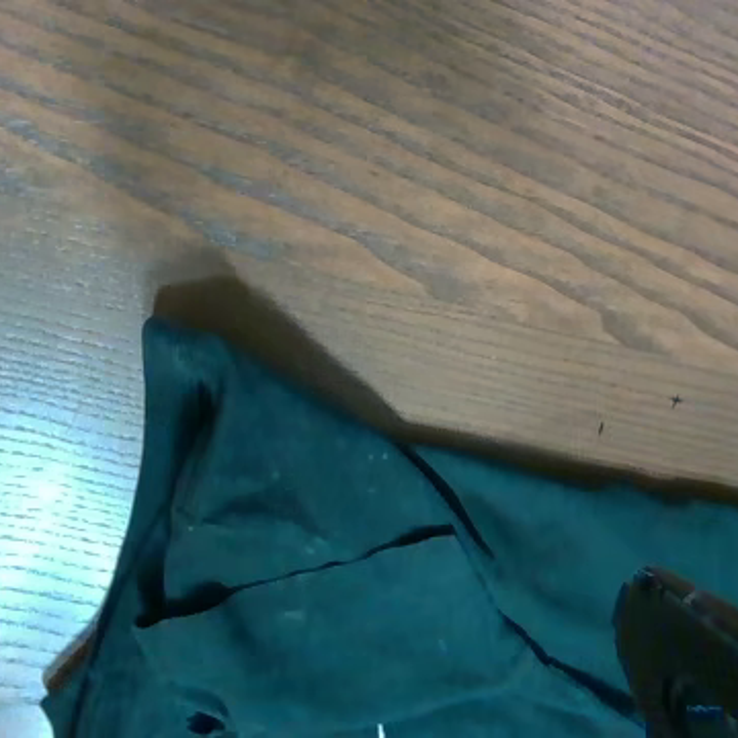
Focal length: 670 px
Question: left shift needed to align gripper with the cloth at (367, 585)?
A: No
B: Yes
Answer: A: No

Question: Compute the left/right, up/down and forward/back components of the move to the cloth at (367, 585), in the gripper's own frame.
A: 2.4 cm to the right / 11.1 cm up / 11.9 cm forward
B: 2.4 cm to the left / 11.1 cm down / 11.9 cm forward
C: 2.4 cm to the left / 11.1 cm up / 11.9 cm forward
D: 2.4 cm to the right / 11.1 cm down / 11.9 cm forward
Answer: D: 2.4 cm to the right / 11.1 cm down / 11.9 cm forward

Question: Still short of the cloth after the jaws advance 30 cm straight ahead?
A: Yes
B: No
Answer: B: No

